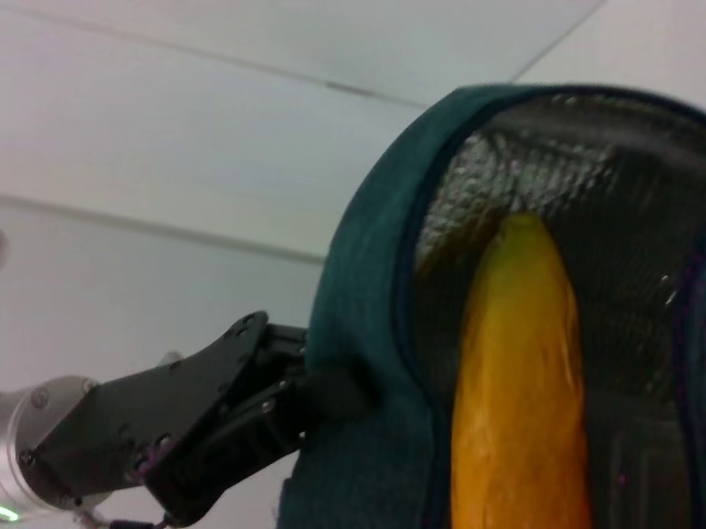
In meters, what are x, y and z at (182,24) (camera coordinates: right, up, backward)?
(-0.139, 0.190, -0.529)

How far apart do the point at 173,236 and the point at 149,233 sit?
4.2 centimetres

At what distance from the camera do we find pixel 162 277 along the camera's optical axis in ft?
3.851

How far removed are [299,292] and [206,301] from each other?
16.3 centimetres

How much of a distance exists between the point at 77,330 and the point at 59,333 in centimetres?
3.2

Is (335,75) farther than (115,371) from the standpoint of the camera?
No

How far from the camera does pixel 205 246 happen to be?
118.0 cm

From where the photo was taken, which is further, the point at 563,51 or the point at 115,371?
the point at 115,371

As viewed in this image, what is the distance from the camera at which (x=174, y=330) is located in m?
1.181

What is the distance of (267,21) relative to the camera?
51.2 cm

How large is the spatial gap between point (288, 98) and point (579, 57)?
261 mm

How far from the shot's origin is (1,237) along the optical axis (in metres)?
1.155

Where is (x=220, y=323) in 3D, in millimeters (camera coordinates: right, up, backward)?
(-249, -101, -1187)

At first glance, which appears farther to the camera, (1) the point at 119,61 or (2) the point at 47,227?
(2) the point at 47,227

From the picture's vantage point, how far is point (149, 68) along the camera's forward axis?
0.603m

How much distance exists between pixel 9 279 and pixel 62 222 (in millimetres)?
135

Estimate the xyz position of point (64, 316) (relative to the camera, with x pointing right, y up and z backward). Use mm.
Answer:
(-514, -87, -1170)

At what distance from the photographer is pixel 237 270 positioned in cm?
118.0

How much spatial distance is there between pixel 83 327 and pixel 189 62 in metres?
0.733

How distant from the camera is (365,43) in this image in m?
0.532

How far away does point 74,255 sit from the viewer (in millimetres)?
1167
